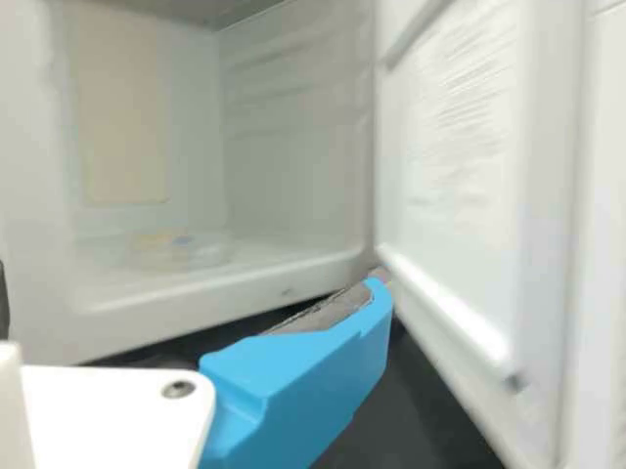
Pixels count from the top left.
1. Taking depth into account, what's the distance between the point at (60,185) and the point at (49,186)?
0.6cm
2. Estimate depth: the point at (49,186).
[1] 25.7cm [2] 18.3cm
1
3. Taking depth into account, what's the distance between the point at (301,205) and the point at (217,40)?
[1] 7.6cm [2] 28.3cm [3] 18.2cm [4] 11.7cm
2
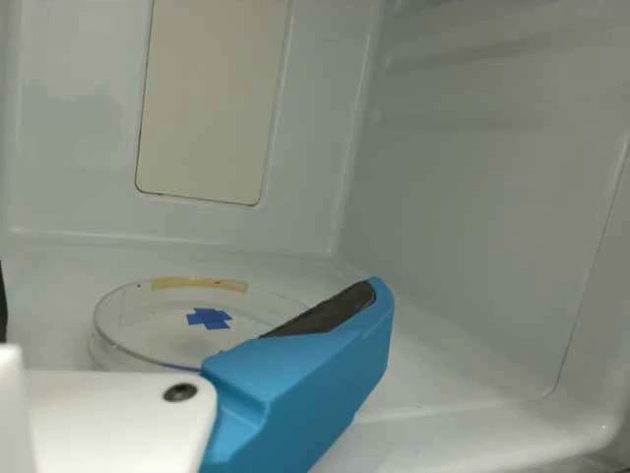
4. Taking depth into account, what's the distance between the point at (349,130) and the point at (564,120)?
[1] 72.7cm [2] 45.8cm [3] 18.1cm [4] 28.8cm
3
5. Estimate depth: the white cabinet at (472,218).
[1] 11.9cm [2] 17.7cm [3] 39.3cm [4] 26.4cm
4
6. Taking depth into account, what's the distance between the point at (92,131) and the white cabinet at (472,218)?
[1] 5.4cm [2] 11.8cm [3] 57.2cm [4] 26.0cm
4
